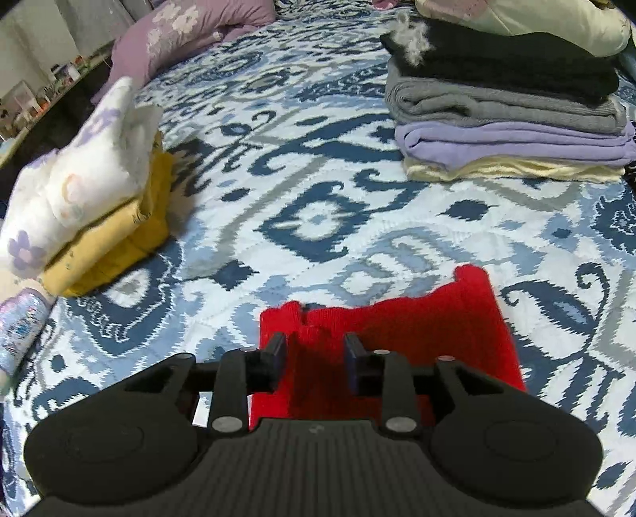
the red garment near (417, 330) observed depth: 16 centimeters.
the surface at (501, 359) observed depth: 14 centimeters.
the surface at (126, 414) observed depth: 5 centimeters.
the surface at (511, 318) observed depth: 17 centimeters.
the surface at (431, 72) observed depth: 19 centimeters.
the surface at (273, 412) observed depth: 15 centimeters.
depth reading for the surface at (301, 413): 14 centimeters.
